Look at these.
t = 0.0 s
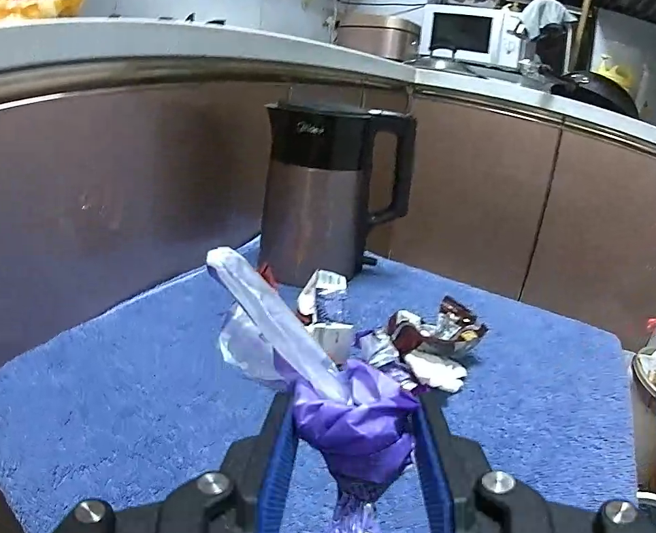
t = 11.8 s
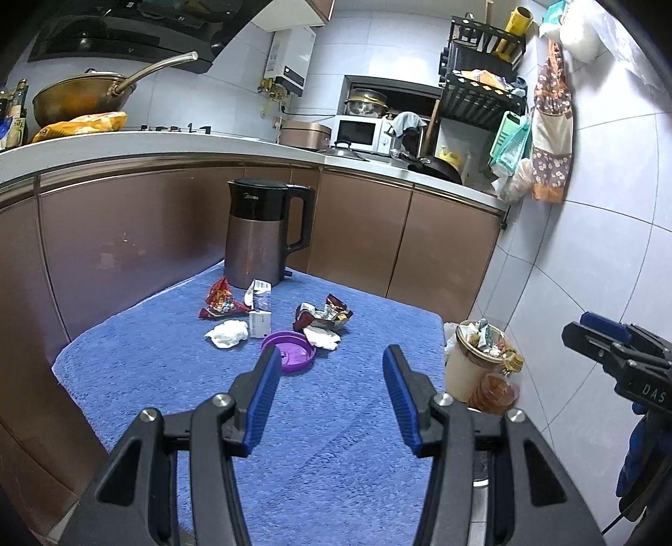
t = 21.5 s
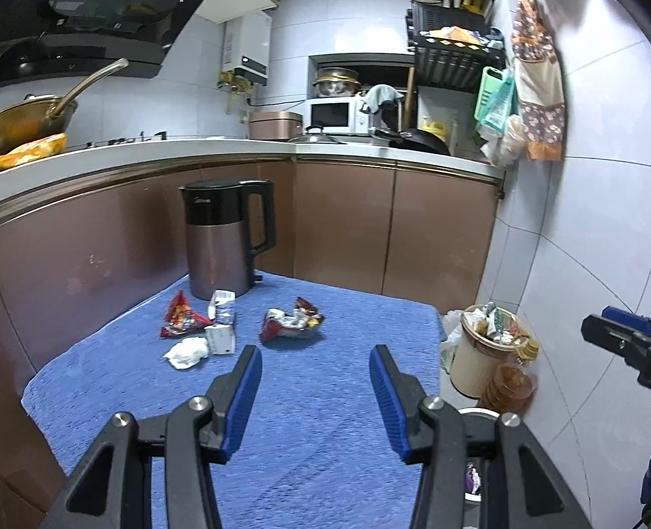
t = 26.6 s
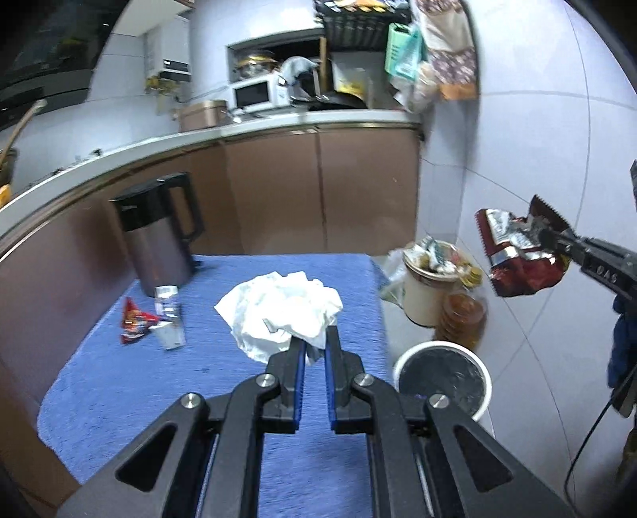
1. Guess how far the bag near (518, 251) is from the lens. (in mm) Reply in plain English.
The estimated depth of the bag near (518, 251) from the camera is 163 mm.
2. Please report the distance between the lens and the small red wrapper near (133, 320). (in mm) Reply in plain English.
In this image, the depth of the small red wrapper near (133, 320) is roughly 359 mm.
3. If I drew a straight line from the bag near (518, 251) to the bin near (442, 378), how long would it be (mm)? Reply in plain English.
Measured in 3D, the distance from the bag near (518, 251) to the bin near (442, 378) is 533 mm.
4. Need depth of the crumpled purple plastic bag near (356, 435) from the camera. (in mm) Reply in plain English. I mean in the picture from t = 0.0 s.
The depth of the crumpled purple plastic bag near (356, 435) is 101 mm.
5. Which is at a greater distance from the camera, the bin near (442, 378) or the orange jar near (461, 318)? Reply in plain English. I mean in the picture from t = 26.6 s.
Comparing how far the bin near (442, 378) and the orange jar near (461, 318) are from the camera, the farther is the orange jar.
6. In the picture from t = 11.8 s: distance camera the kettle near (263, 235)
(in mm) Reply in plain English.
The kettle near (263, 235) is at a depth of 539 mm.
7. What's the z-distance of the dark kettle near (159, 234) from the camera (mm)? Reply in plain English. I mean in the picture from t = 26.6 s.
Looking through the camera, the dark kettle near (159, 234) is about 427 mm away.
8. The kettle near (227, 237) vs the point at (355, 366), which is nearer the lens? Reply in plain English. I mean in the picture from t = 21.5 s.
Weighing the kettle near (227, 237) against the point at (355, 366) for camera distance, the nearer is the point at (355, 366).
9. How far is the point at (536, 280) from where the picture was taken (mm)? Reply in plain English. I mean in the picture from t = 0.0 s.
The z-distance from the camera to the point at (536, 280) is 1138 mm.
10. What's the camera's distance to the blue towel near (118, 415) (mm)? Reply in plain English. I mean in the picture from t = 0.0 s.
The distance between the lens and the blue towel near (118, 415) is 319 mm.
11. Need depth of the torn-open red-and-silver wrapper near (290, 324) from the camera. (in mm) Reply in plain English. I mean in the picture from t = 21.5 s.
By my estimate, the torn-open red-and-silver wrapper near (290, 324) is 466 mm from the camera.
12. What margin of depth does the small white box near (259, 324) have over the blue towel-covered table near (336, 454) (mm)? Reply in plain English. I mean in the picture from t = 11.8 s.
Behind the blue towel-covered table near (336, 454), at a greater camera distance, sits the small white box near (259, 324), by 165 mm.
